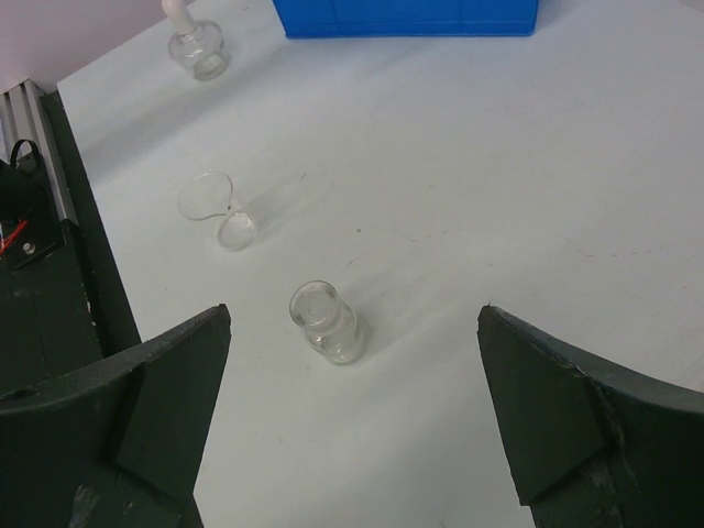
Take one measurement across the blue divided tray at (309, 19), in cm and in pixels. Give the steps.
Real size ≈ 33.0 cm
Edge pixels: (281, 19), (535, 19)
Apparent size = 535 − 281 = 254 px
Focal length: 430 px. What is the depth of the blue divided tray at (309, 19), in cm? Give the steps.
Distance = focal length × real size ÷ apparent size = 430 × 33.0 ÷ 254 = 55.9 cm
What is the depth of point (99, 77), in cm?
69.0
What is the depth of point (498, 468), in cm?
31.6
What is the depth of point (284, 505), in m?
0.339
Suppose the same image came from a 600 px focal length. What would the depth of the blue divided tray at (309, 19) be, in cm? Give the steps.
Distance = focal length × real size ÷ apparent size = 600 × 33.0 ÷ 254 = 78.0 cm
